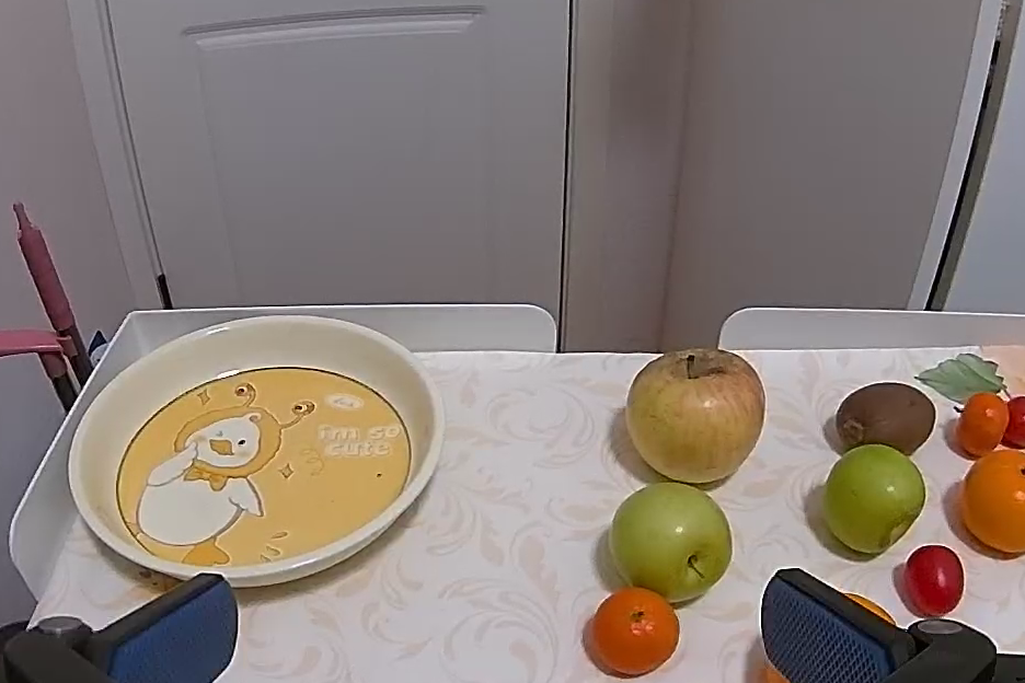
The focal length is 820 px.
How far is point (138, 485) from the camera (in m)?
0.41
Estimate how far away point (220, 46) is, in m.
1.21
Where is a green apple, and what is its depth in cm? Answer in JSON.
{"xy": [671, 532], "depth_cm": 34.6}
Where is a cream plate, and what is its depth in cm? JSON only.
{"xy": [257, 448], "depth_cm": 44.3}
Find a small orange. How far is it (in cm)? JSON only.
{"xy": [1005, 493], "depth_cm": 36.8}
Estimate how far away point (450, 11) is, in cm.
118.7
